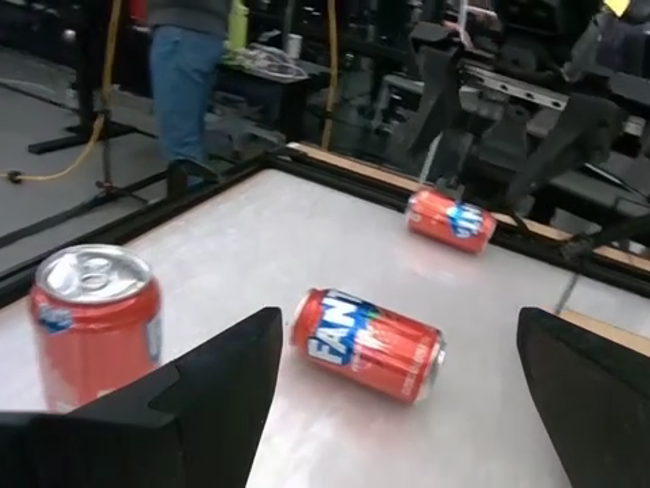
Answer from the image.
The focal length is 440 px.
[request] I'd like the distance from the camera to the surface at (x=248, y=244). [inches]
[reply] 21.2 inches
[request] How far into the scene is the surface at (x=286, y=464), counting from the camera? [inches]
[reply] 12.0 inches
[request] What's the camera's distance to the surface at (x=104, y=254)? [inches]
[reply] 10.3 inches
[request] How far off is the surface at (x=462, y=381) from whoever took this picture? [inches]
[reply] 15.9 inches
